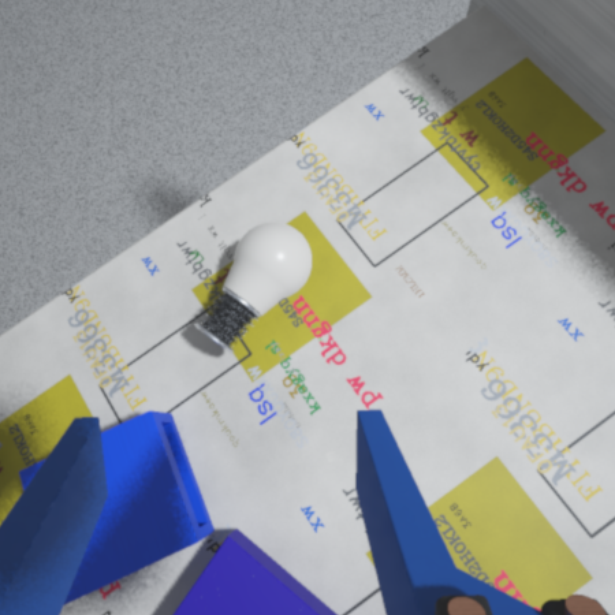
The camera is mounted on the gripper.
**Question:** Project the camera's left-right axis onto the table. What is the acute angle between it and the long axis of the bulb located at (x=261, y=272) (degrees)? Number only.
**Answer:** 54

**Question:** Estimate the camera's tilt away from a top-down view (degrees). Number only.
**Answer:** 13

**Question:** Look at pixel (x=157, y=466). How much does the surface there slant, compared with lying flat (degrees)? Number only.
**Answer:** 0

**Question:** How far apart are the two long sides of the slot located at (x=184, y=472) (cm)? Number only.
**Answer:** 1.8

